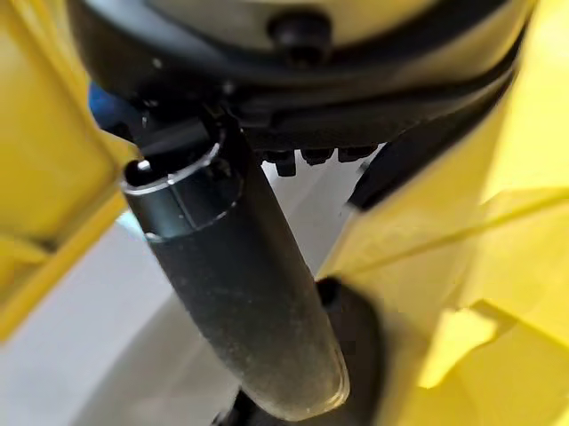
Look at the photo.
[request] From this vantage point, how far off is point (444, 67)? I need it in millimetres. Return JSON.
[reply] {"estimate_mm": 46}
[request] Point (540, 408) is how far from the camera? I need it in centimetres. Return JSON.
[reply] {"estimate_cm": 8.7}
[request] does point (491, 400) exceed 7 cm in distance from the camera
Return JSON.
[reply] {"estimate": true}
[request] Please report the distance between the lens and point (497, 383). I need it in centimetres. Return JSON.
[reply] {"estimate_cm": 10.4}
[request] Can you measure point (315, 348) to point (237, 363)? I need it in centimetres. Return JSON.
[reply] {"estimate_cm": 2.2}
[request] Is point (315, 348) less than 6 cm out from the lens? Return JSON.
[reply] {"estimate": false}
